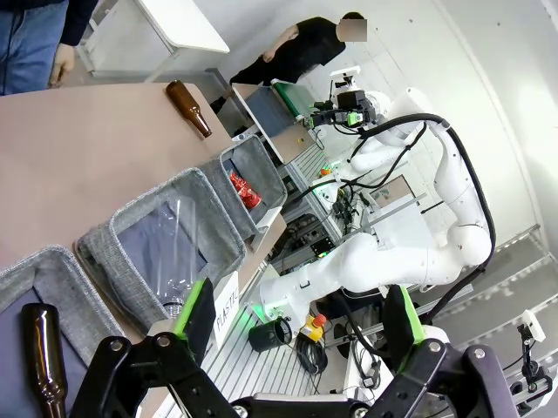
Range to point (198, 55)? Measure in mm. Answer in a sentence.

Point (198, 55) is at a depth of 2427 millimeters.

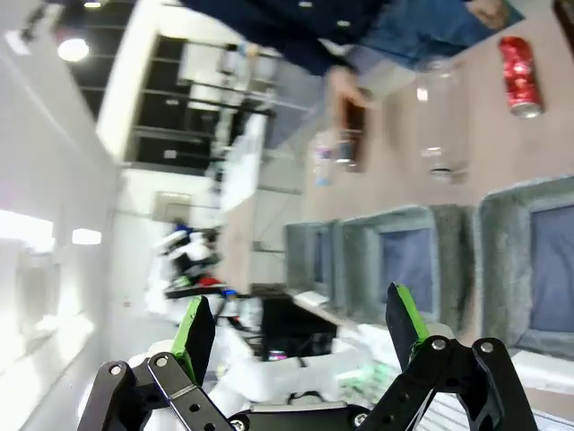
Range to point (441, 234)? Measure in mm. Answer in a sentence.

Point (441, 234) is at a depth of 450 millimeters.

